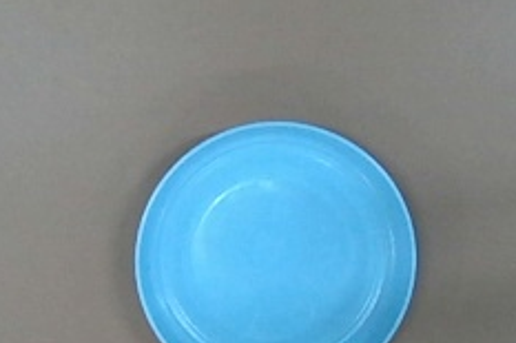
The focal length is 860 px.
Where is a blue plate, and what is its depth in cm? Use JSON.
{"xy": [275, 246], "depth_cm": 62.9}
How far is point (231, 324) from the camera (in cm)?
63.5
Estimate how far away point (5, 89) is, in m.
0.62
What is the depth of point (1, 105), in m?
0.62
